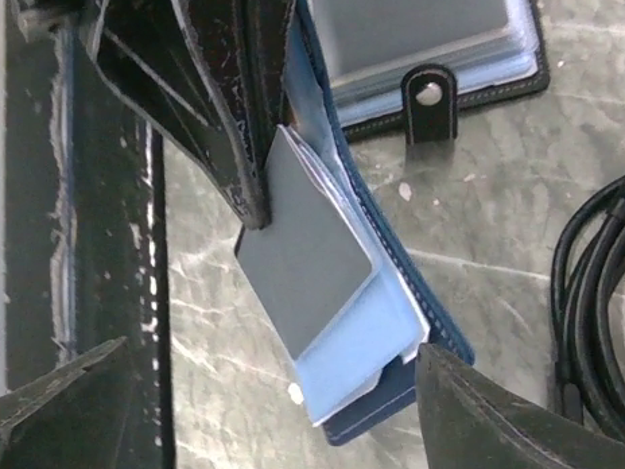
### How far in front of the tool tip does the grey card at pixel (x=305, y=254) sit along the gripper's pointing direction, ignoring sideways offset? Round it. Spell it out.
Two inches.

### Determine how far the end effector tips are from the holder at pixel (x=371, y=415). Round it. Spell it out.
Three inches.

